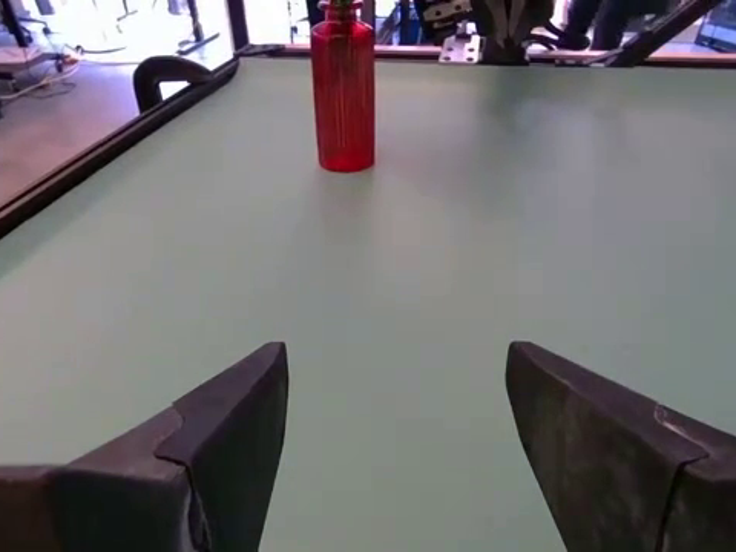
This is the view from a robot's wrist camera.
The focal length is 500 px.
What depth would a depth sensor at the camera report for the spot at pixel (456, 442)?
22.2 centimeters.

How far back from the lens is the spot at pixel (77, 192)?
41.1 centimeters.

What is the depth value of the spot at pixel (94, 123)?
294.1 centimeters.

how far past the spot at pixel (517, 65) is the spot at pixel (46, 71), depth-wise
309.4 centimeters.

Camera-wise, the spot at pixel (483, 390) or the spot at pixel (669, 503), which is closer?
The spot at pixel (669, 503).

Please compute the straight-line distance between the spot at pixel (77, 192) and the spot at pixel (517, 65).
55.6 centimeters.

